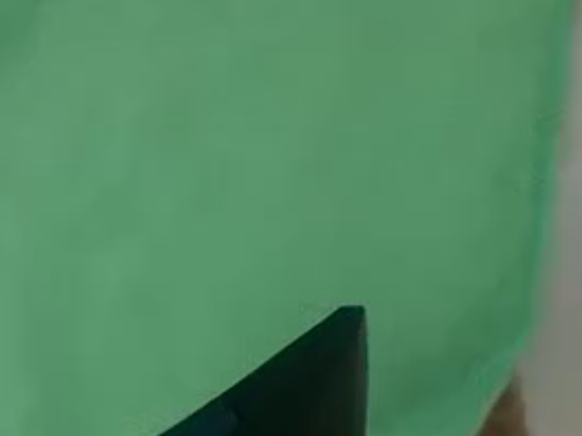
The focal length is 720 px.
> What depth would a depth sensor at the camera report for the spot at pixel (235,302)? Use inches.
6.9 inches
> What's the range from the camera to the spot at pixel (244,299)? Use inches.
6.9 inches
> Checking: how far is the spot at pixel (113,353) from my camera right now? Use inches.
6.9 inches
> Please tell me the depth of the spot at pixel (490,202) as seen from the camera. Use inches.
6.4 inches
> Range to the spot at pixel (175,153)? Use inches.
7.1 inches
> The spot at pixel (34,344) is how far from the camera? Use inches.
7.2 inches
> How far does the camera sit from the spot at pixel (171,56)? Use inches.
7.2 inches
